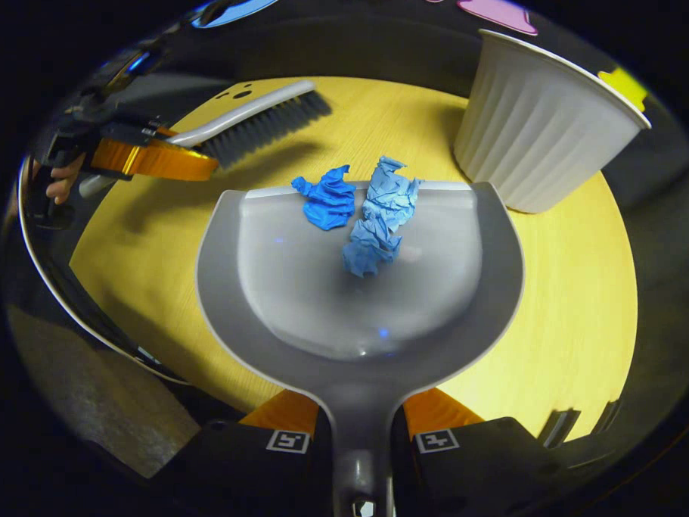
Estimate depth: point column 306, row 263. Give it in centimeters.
about 16.7 centimeters
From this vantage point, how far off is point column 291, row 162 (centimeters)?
about 32.1 centimeters
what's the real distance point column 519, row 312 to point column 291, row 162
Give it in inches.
about 14.5 inches
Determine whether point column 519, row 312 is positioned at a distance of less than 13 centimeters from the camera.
nope
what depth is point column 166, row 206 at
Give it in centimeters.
about 31.0 centimeters
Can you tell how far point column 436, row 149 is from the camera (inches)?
about 12.6 inches
